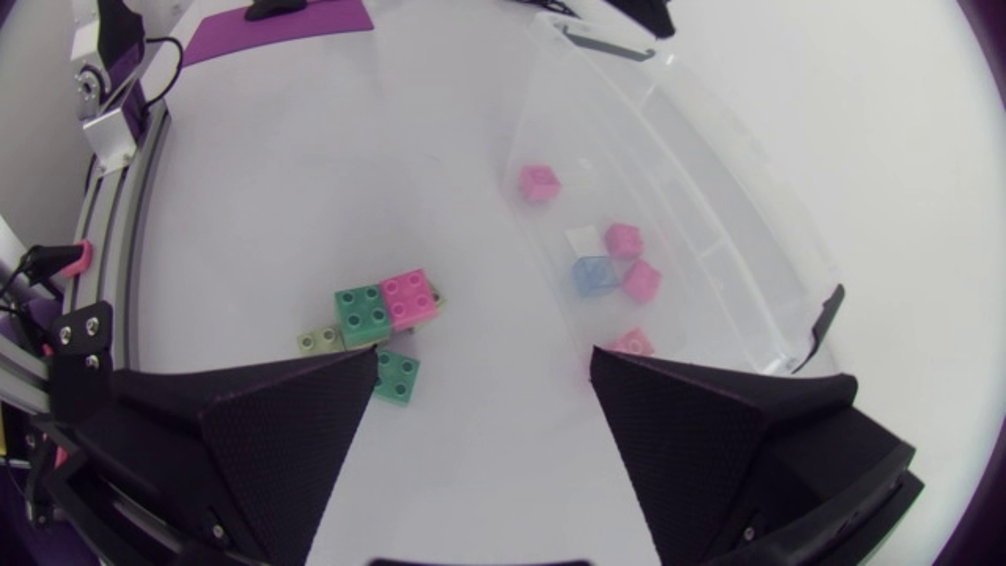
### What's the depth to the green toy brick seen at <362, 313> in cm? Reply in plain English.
The depth of the green toy brick seen at <362, 313> is 21.2 centimetres.

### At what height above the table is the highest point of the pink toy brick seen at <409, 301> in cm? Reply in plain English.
The top of the pink toy brick seen at <409, 301> is 4.5 centimetres above the table.

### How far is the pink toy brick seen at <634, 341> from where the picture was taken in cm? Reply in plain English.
The distance between the lens and the pink toy brick seen at <634, 341> is 22.0 centimetres.

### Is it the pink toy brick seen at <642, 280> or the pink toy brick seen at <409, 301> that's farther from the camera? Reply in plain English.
As for the pink toy brick seen at <642, 280> and the pink toy brick seen at <409, 301>, the farther away is the pink toy brick seen at <409, 301>.

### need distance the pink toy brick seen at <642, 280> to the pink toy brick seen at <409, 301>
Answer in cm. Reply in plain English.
The 3D distance between the pink toy brick seen at <642, 280> and the pink toy brick seen at <409, 301> comes to 14.5 centimetres.

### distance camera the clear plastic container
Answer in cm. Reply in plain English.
The camera's distance to the clear plastic container comes out to 18.3 centimetres.

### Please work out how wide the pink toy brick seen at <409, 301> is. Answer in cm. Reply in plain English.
A grasp on the pink toy brick seen at <409, 301> requires a jaw opening of about 2.9 centimetres.

